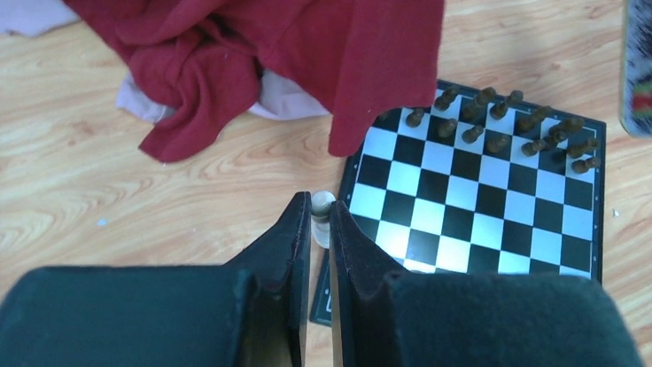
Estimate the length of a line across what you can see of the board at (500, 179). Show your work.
True size ~ 28.5 cm
Edges: (344, 172), (603, 185)
Apparent size = sqrt((603 - 344)**2 + (185 - 172)**2) = 259 px
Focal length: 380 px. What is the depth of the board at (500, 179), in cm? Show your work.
Distance = focal length * true size / apparent size = 380 * 28.5 / 259 = 41.8 cm
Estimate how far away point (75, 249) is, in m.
0.375
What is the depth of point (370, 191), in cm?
39.6
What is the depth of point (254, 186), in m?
0.404
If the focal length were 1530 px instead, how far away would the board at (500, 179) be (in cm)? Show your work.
Distance = focal length * true size / apparent size = 1530 * 28.5 / 259 = 168.4 cm
